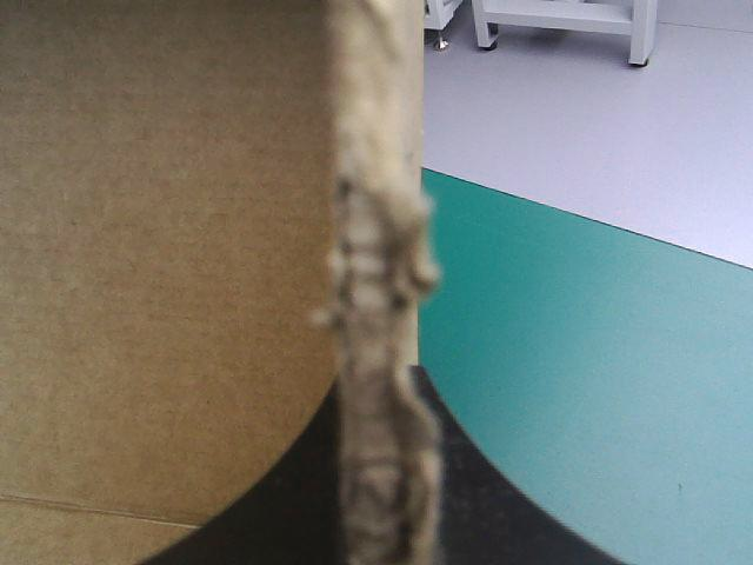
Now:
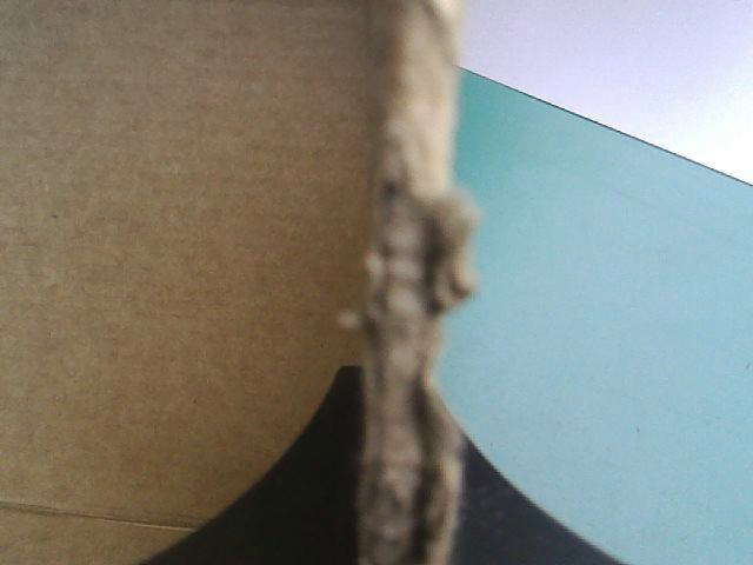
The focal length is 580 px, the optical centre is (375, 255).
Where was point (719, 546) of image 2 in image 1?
out of view
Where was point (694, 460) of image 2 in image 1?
[735, 513]
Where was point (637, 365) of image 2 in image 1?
[678, 430]
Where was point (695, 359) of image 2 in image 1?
[734, 424]
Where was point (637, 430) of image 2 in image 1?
[679, 486]
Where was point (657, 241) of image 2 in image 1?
[694, 325]
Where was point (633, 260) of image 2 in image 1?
[673, 341]
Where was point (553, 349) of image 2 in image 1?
[601, 416]
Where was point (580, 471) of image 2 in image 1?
[627, 520]
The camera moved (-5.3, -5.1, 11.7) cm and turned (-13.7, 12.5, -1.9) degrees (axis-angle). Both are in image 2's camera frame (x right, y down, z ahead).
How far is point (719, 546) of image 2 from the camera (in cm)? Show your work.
Same point in image 1: out of view, so can't triangulate
Depth ≈ 35.5 cm
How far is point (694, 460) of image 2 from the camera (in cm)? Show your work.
Same point in image 1: (735, 513)
Lens distortion: small
Without the rotation = (735, 513) rotated by (13.7, -12.5, 1.9) degrees = (556, 352)
Parallax in x = 556 - 694 = -138 px
Pixels from centre = 556 - 375 = 181 px
Depth = (focal length · move right - pixels from centre · move ahead) / parallax = (580 · (-5.3) - 181 · 11.7) / (-138) = (-3074 - 2117.7) / (-138) = -5191.7 / (-138) = 37.6 cm
